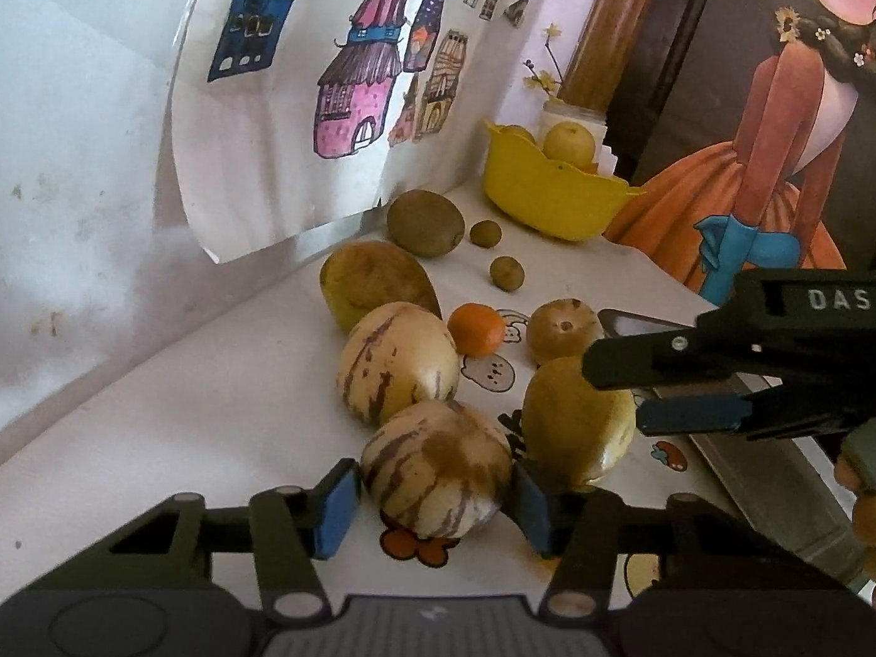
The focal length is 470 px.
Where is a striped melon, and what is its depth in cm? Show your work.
Location: (436, 469)
Opposite edges: (380, 429), (498, 507)
Apparent size = sqrt((498 - 380)^2 + (507 - 429)^2) = 141 px
True size: about 4.5 cm
Distance = focal length * true size / apparent size = 470 * 4.5 / 141 = 15.0 cm
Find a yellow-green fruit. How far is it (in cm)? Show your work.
Location: (362, 276)
Opposite edges: (321, 291), (426, 275)
Apparent size = sqrt((426 - 321)^2 + (291 - 275)^2) = 106 px
True size: about 5.2 cm
Distance = focal length * true size / apparent size = 470 * 5.2 / 106 = 23.1 cm
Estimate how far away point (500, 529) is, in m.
0.176
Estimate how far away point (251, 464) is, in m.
0.159
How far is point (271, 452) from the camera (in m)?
0.168
